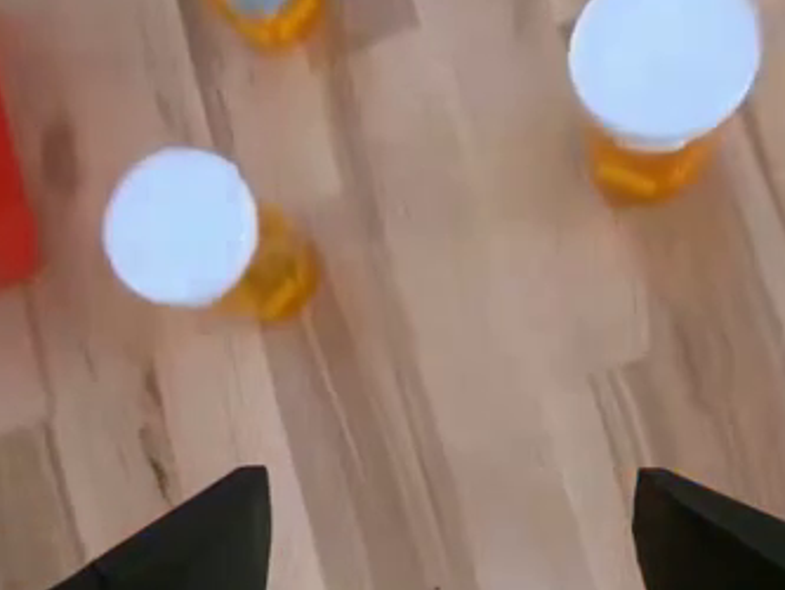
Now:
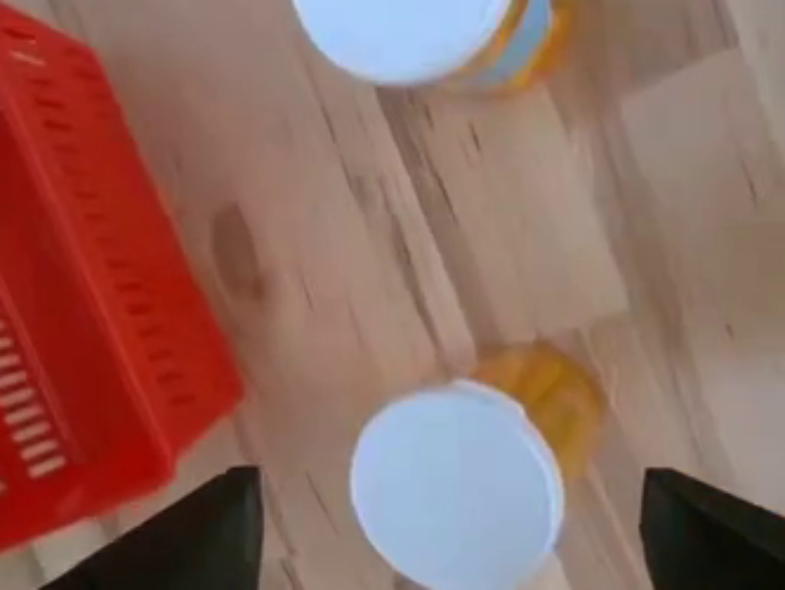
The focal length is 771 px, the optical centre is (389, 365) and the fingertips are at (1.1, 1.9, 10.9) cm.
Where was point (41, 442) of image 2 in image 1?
out of view
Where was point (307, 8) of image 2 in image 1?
out of view
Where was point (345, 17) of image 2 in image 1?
out of view
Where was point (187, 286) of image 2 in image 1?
[11, 173]
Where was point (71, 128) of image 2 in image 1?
out of view
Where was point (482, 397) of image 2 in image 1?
[209, 154]
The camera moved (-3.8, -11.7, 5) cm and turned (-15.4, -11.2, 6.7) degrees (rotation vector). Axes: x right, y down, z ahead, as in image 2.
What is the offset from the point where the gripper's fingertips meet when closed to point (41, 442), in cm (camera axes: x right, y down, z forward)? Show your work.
Match in image 1: out of view, so can't triangulate
Depth by eye ≈ 28.4 cm
Right of the camera = (x - centre x) × depth / focal length = (41 - 389) × 28.4 / 771 = -12.8 cm
Down from the camera = (y - centre y) × depth / focal length = (442 - 365) × 28.4 / 771 = 2.8 cm
From the fingertips = (right, down, depth) - fingertips = (-12.8, 2.8, 28.4) - (1.1, 1.9, 10.9) = (-13.9, 0.9, 17.5) cm
Between the fingers? no
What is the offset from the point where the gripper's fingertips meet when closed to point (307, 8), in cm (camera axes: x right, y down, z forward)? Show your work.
Match in image 1: out of view, so can't triangulate
Depth by eye ≈ 14.6 cm
Right of the camera = (x - centre x) × depth / focal length = (307 - 389) × 14.6 / 771 = -1.6 cm
Down from the camera = (y - centre y) × depth / focal length = (8 - 365) × 14.6 / 771 = -6.8 cm
From the fingertips = (right, down, depth) - fingertips = (-1.6, -6.8, 14.6) - (1.1, 1.9, 10.9) = (-2.7, -8.7, 3.7) cm
Between the fingers? no
